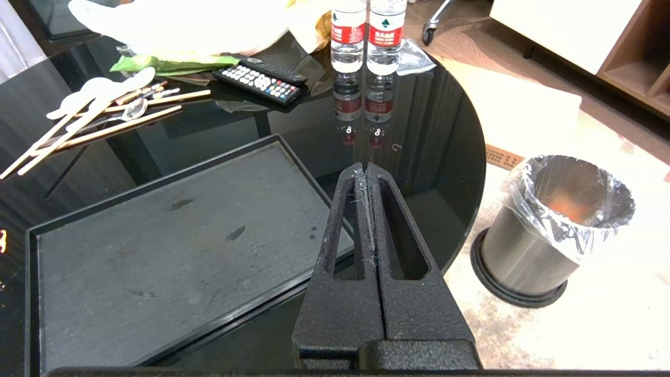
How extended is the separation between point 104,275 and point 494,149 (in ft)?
3.445

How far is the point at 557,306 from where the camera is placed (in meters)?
0.816

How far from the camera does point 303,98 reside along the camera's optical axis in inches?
24.54

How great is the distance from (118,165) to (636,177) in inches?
55.63

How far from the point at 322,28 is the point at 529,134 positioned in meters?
0.781

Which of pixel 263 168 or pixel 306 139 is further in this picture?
pixel 306 139

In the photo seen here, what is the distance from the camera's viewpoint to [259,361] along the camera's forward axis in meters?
0.328

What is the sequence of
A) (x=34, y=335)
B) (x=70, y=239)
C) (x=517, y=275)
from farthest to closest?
(x=517, y=275) → (x=70, y=239) → (x=34, y=335)

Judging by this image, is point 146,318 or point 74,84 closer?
point 146,318

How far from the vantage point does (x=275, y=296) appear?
374 mm

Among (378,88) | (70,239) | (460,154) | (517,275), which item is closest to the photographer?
(70,239)

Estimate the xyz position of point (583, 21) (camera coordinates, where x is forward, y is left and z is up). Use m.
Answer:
(1.239, -0.903, 0.639)

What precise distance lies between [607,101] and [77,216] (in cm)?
171.0

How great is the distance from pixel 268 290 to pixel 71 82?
64.0cm

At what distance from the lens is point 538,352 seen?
2.454ft

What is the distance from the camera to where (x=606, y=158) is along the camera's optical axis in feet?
3.715

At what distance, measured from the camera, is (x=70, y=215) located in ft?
1.431

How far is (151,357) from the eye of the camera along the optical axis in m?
0.325

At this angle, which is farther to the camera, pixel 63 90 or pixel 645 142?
pixel 645 142

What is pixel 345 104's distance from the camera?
2.001 ft

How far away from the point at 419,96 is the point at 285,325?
0.465m

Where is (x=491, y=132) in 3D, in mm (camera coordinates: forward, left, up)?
(1098, -496, 201)

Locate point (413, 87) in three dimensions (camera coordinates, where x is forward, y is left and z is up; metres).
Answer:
(0.640, -0.140, 0.201)
